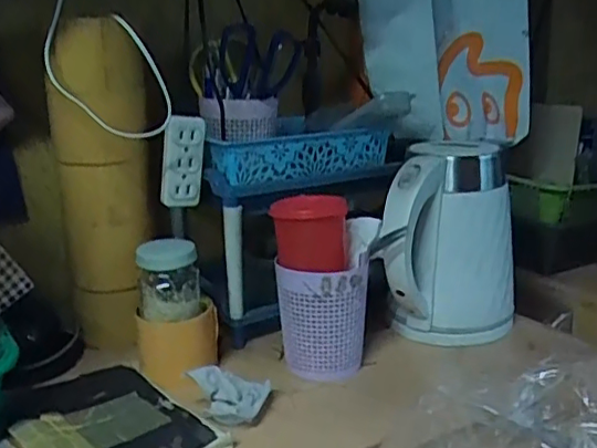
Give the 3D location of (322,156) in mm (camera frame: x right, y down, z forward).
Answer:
(28, -80, 765)

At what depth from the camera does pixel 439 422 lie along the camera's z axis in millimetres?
530

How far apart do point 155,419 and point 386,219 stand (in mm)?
297

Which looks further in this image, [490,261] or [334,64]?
[334,64]

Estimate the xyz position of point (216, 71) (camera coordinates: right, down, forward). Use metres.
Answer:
(-0.094, -0.174, 0.738)

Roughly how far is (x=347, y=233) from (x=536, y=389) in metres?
0.240

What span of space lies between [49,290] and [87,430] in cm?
26.1

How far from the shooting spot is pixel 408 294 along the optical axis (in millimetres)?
696

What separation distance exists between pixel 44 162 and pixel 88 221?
104 mm

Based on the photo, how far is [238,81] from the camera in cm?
77.4

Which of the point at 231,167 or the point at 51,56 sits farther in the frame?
the point at 231,167

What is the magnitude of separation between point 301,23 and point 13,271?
419 mm

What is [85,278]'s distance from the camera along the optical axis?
728 millimetres

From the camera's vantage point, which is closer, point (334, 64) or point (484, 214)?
point (484, 214)

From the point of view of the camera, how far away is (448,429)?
52.7cm

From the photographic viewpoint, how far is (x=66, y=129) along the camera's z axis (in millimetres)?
687

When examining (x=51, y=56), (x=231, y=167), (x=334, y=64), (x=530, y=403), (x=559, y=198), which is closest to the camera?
(x=530, y=403)

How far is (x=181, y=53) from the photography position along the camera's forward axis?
75.8 centimetres

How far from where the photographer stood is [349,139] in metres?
0.774

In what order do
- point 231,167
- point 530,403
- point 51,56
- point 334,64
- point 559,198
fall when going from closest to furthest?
point 530,403 → point 51,56 → point 231,167 → point 334,64 → point 559,198

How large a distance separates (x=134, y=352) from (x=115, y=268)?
0.313 ft

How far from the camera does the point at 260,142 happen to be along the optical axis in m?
0.719

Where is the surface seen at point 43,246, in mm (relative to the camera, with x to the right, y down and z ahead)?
(-304, 26, 770)
